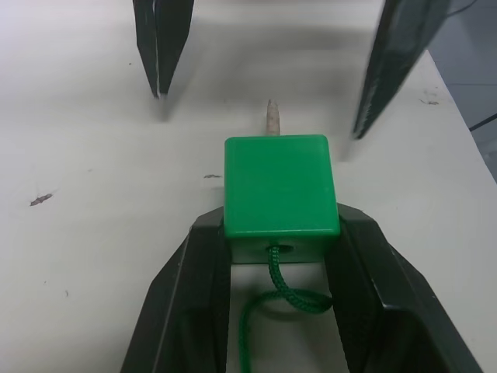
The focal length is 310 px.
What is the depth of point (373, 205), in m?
0.10
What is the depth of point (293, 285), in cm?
9.0
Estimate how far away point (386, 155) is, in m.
0.11
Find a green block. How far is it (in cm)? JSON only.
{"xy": [280, 200], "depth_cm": 7.6}
